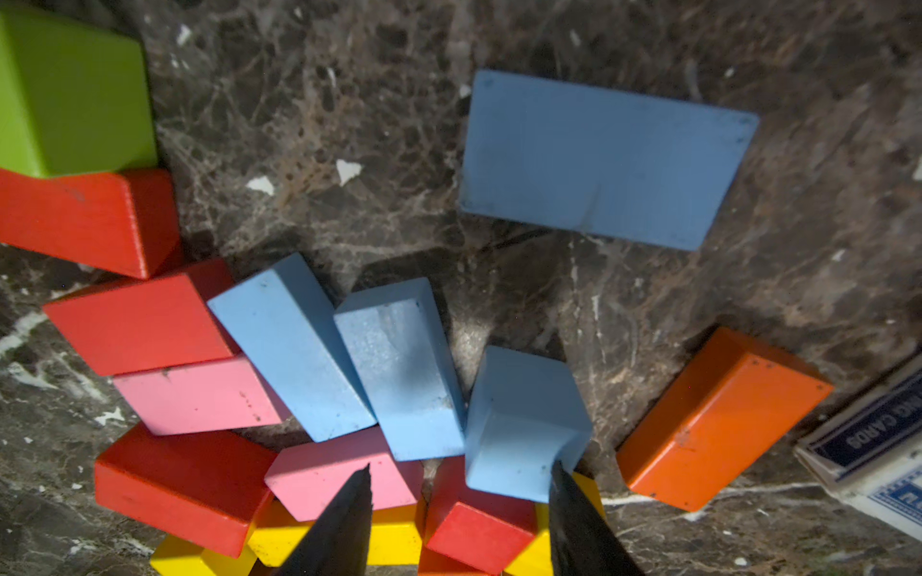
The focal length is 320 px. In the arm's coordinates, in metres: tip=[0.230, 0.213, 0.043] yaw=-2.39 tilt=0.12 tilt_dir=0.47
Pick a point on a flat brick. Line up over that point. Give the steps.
Flat brick: pixel (603, 159)
Spot straight below the gripper: (462, 449)
Gap right in the image ~ 0.031 m
Gap up in the image ~ 0.082 m
Image right, in the arm's axes = (cos(yaw), sin(yaw)) = (cos(-2.39), sin(-2.39)) = (-0.731, -0.683)
Image up, in the arm's axes = (-sin(yaw), cos(yaw)) = (0.683, -0.731)
Move = gap right * image right + gap up * image up = 0.031 * (-0.731, -0.683) + 0.082 * (0.683, -0.731) = (0.033, -0.081) m
New position = tip + move = (0.230, 0.213) + (0.033, -0.081) = (0.263, 0.132) m
Length of the move = sqrt(0.033**2 + (-0.081)**2) = 0.087 m
Lined up before the move (within 0.02 m)? 0.087 >= 0.02, so no
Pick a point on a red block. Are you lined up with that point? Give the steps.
Red block: pixel (479, 523)
Spot straight below the gripper: (462, 449)
Gap right in the image ~ 0.007 m
Gap up in the image ~ -0.025 m
Image right, in the arm's axes = (cos(yaw), sin(yaw)) = (cos(-2.39), sin(-2.39)) = (-0.731, -0.683)
Image up, in the arm's axes = (-sin(yaw), cos(yaw)) = (0.683, -0.731)
Move = gap right * image right + gap up * image up = 0.007 * (-0.731, -0.683) + (-0.025) * (0.683, -0.731) = (-0.022, 0.013) m
New position = tip + move = (0.230, 0.213) + (-0.022, 0.013) = (0.208, 0.226) m
Length of the move = sqrt((-0.022)**2 + 0.013**2) = 0.026 m
Lined up (within 0.02 m)? 0.026 >= 0.02, so no
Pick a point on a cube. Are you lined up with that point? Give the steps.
Cube: pixel (523, 424)
Spot straight below the gripper: (462, 449)
Gap right in the image ~ 0.017 m
Gap up in the image ~ 0.020 m
Image right, in the arm's axes = (cos(yaw), sin(yaw)) = (cos(-2.39), sin(-2.39)) = (-0.731, -0.683)
Image up, in the arm's axes = (-sin(yaw), cos(yaw)) = (0.683, -0.731)
Move = gap right * image right + gap up * image up = 0.017 * (-0.731, -0.683) + 0.020 * (0.683, -0.731) = (0.001, -0.026) m
New position = tip + move = (0.230, 0.213) + (0.001, -0.026) = (0.231, 0.187) m
Length of the move = sqrt(0.001**2 + (-0.026)**2) = 0.026 m
Lined up (within 0.02 m)? 0.026 >= 0.02, so no
